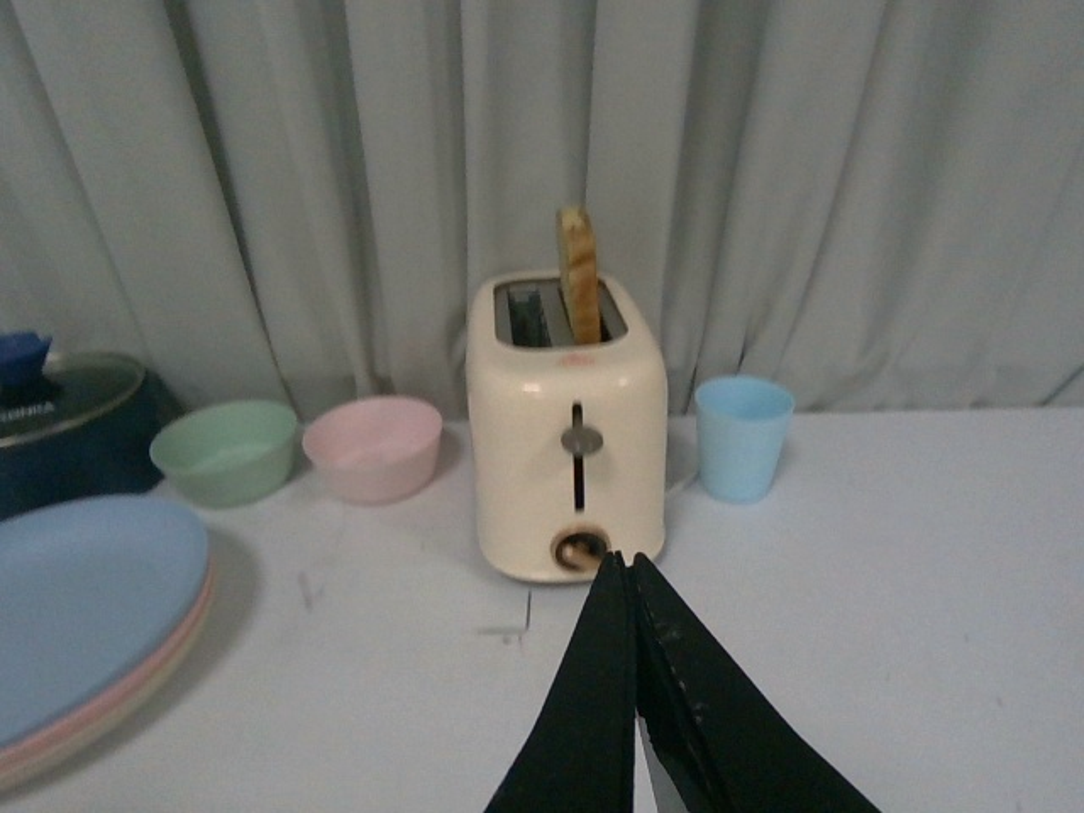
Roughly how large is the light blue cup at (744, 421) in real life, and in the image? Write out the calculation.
True size ≈ 10.4 cm
Opposite edges: (744, 376), (744, 502)
Apparent size = 502 - 376 = 126 px
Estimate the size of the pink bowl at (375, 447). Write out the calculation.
True size ≈ 11.4 cm
Opposite edges: (305, 450), (437, 450)
Apparent size = 437 - 305 = 132 px
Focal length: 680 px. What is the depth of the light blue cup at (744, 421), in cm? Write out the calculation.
Distance from the camera = focal length · true size / apparent size = 680 · 10.4 / 126 = 56.1 cm
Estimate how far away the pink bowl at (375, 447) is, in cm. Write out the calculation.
Distance from the camera = focal length · true size / apparent size = 680 · 11.4 / 132 = 58.7 cm
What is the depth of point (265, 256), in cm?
58.0
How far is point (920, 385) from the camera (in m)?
0.652
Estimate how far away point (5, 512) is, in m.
0.527
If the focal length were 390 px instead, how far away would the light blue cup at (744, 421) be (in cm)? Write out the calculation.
Distance from the camera = focal length · true size / apparent size = 390 · 10.4 / 126 = 32.2 cm
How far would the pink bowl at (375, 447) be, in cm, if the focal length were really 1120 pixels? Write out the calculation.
Distance from the camera = focal length · true size / apparent size = 1120 · 11.4 / 132 = 96.7 cm
